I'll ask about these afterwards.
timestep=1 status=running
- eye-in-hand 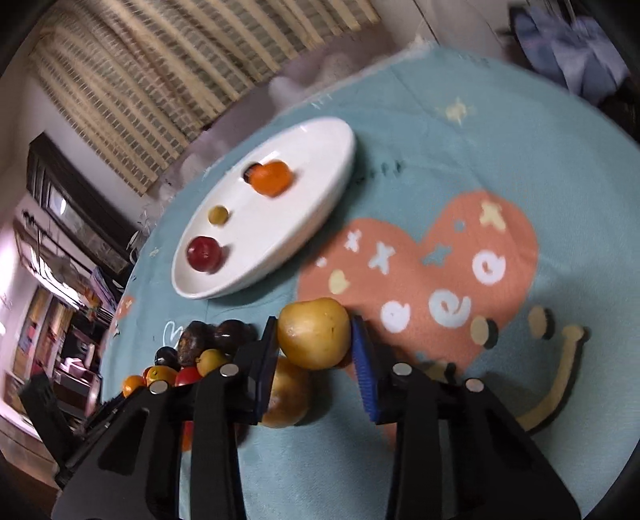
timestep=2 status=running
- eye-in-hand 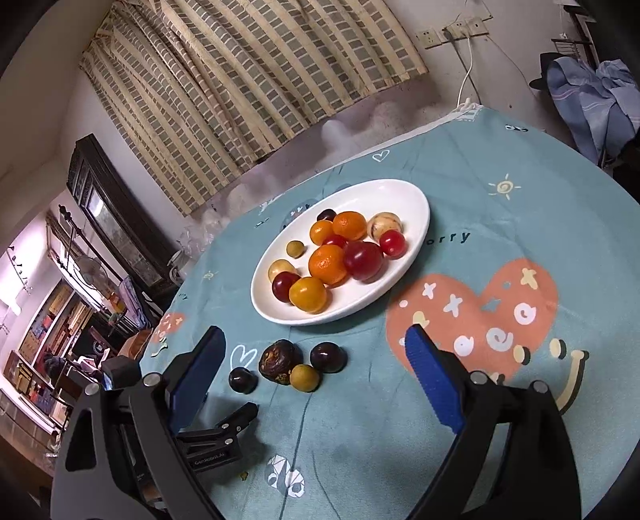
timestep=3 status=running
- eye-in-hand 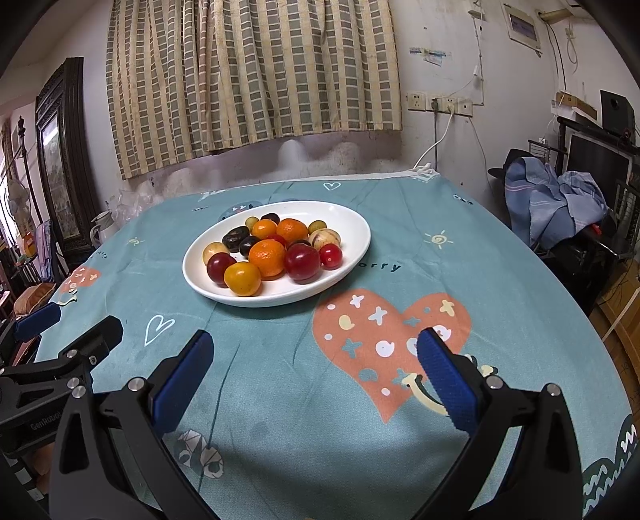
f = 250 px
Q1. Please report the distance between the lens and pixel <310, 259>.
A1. 0.265 m

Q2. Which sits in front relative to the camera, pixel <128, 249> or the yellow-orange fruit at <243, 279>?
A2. The yellow-orange fruit at <243, 279>

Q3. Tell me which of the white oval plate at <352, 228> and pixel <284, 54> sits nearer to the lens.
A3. The white oval plate at <352, 228>

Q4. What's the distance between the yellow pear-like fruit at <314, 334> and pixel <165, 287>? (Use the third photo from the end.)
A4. 0.328 m

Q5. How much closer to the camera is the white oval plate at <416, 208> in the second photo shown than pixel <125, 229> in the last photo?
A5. 0.260 m

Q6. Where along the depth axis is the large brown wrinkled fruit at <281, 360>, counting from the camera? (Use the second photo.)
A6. 0.219 m

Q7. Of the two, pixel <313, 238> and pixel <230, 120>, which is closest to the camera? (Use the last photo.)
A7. Pixel <313, 238>

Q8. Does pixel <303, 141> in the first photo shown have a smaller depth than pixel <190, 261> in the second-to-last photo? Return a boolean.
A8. True

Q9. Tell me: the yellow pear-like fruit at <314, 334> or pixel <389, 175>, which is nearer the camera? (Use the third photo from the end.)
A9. The yellow pear-like fruit at <314, 334>

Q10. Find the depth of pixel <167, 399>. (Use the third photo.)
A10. 0.061 m

